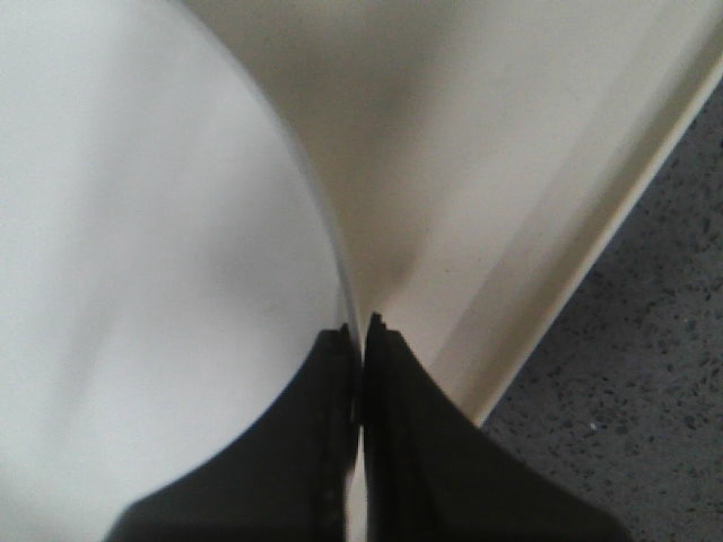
Prompt: what is distance of the point at (80, 278) to the camera
Round it.
Response: roughly 18 cm

Prompt: Checking: how far is the point at (238, 396) from my camera right now? Round it.
Response: roughly 17 cm

Prompt: Please tell me whether the point at (479, 472) or the point at (526, 372) is farther from the camera.
Response: the point at (526, 372)

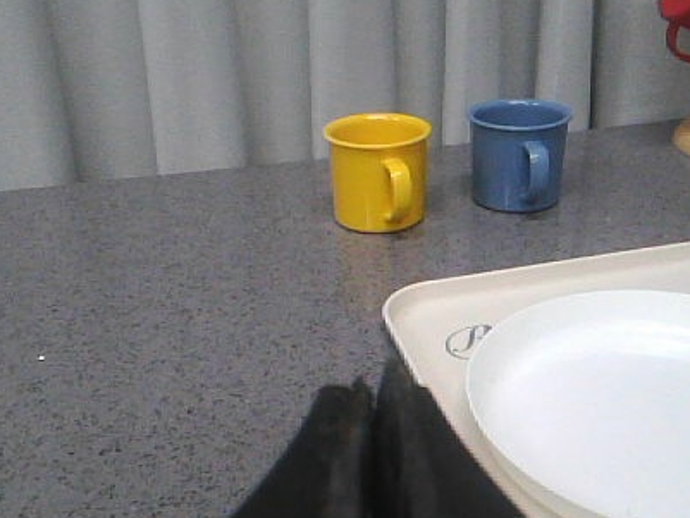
Prompt: what is distance of the point at (343, 474) to the camera
Round it.
Response: roughly 9 cm

Prompt: Checking: how far is the point at (331, 262) from my camera right now? Round it.
Response: roughly 57 cm

Prompt: Please tell me whether the point at (627, 482) or the point at (613, 240) is farther from the camera.
Response: the point at (613, 240)

